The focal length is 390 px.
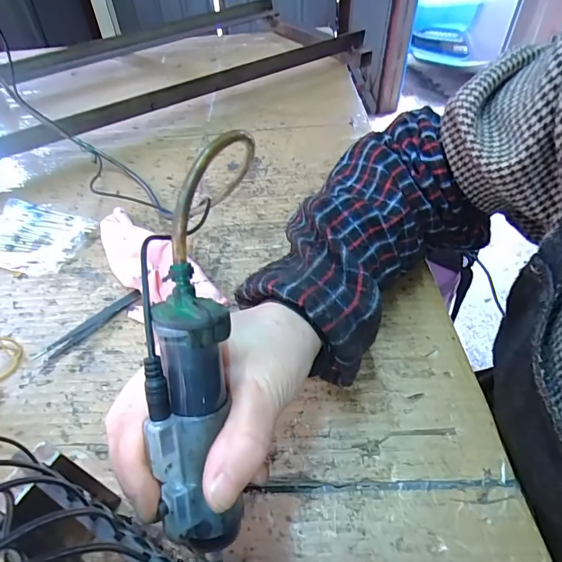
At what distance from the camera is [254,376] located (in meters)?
0.180

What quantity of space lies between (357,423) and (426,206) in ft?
0.544

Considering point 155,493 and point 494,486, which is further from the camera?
point 494,486

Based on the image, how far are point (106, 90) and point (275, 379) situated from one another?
75.8 centimetres

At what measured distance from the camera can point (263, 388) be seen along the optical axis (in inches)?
6.98

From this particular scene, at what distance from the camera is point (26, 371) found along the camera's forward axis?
296 millimetres

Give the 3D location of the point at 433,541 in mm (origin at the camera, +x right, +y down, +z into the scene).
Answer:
(83, 142, 221)

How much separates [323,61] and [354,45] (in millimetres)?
67

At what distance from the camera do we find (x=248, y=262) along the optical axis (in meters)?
0.370

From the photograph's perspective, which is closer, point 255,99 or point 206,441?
point 206,441

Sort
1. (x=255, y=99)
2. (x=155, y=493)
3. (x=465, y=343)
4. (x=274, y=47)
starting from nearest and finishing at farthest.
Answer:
(x=155, y=493), (x=255, y=99), (x=274, y=47), (x=465, y=343)

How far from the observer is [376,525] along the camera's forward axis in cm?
22.6

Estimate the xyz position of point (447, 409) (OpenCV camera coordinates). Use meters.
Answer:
(0.112, 0.086, 0.269)

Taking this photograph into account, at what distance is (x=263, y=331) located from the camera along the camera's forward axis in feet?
0.639

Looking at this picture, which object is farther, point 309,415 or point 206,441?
point 309,415

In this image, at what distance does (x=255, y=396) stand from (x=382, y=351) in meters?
0.157

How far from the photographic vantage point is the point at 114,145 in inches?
21.08

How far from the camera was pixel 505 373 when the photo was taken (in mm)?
259

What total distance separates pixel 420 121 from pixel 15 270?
1.289 ft

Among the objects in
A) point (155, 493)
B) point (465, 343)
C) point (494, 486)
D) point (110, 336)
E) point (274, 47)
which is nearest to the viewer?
point (155, 493)

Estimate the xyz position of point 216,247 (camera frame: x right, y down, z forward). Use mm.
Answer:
(-66, -34, 385)

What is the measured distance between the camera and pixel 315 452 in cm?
25.2
